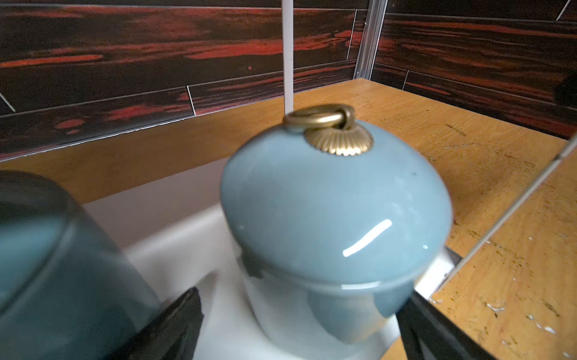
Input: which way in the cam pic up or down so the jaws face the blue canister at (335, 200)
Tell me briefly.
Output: It has to go up to point at the blue canister at (335, 200).
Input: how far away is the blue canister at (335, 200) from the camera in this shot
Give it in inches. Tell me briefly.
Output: Somewhere near 2 inches.
